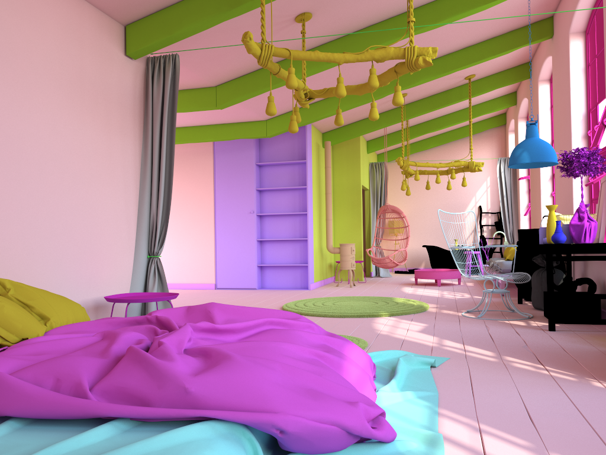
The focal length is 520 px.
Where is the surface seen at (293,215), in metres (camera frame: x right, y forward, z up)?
(-0.18, 9.78, 0.33)

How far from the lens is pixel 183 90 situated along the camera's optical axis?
7.01 metres

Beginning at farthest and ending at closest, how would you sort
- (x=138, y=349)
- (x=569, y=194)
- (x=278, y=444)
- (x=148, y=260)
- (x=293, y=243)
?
(x=293, y=243) > (x=569, y=194) > (x=148, y=260) > (x=278, y=444) > (x=138, y=349)

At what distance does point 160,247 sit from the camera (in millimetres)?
5201

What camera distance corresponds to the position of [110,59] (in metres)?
4.74

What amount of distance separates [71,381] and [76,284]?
96.8 inches

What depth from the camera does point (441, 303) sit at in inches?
282

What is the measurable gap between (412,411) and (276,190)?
748 cm

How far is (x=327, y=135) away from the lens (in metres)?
10.6

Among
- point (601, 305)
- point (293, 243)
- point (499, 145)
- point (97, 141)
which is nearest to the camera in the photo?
point (97, 141)

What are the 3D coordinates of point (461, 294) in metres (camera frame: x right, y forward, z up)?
(2.51, 8.28, -0.96)

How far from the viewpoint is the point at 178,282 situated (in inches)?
398

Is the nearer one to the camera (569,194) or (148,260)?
(148,260)

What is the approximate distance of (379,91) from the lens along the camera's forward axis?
27.4 feet

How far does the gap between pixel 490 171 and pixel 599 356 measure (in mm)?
10682

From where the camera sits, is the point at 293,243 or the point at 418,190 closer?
the point at 293,243

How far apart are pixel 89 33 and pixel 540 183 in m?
7.52

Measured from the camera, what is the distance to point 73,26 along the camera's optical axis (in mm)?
4265

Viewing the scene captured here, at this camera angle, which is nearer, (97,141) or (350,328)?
(97,141)

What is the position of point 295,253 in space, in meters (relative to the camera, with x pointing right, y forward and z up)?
(-0.15, 9.77, -0.37)

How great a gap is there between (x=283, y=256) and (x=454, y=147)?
22.0ft

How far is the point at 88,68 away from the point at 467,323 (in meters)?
4.33

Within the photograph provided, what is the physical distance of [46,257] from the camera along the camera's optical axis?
392 cm
